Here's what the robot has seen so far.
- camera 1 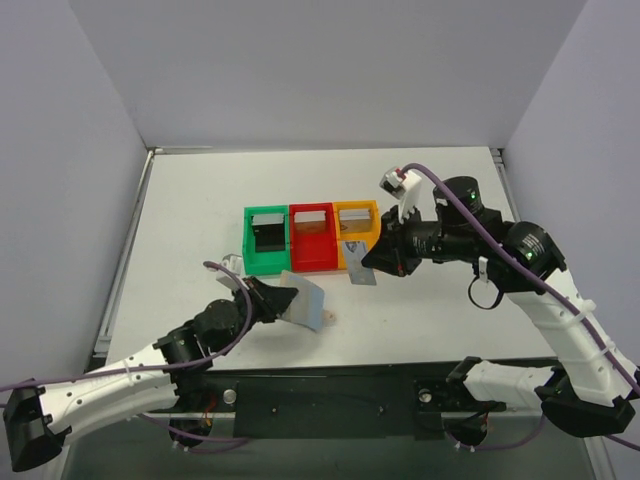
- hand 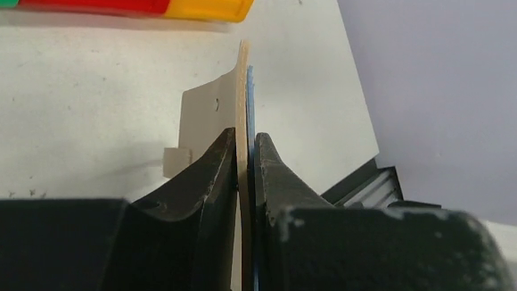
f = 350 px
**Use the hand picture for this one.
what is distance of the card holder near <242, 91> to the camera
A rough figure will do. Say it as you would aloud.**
One hundred twenty-five millimetres

